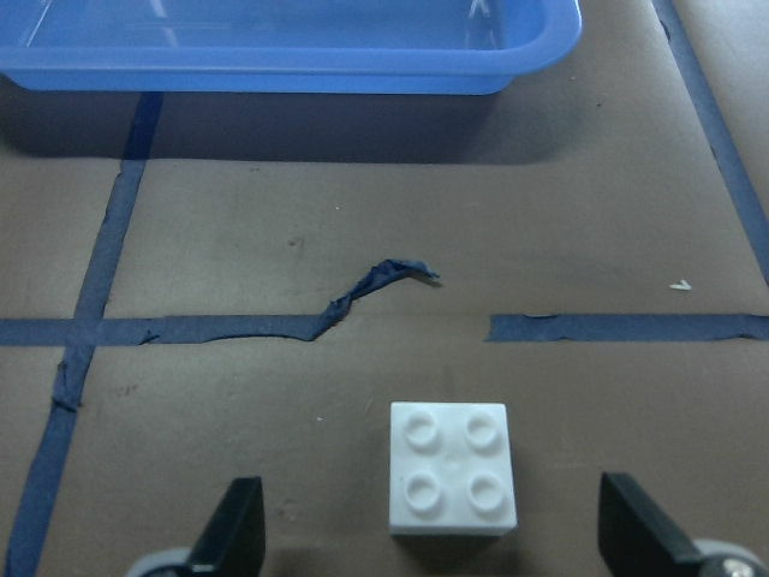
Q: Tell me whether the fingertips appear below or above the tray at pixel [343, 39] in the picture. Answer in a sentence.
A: The fingertips appear below the tray at pixel [343, 39] in the picture.
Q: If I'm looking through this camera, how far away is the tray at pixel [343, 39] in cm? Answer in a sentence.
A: Its depth is about 26.1 cm.
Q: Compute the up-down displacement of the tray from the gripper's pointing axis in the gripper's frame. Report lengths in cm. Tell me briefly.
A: About 16.2 cm up.
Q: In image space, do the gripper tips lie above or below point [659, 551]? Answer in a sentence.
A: The gripper tips appear above point [659, 551] in the camera image.
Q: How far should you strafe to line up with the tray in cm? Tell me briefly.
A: 3.3 cm left, roughly.
